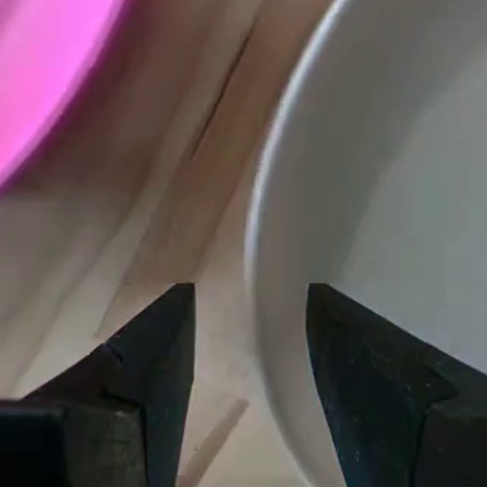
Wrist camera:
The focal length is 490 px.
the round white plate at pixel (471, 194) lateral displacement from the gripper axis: 5.1 cm right
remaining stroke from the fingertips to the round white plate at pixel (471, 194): 1.3 cm
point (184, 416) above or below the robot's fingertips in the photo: below
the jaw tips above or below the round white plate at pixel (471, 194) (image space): below
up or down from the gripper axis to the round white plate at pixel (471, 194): up
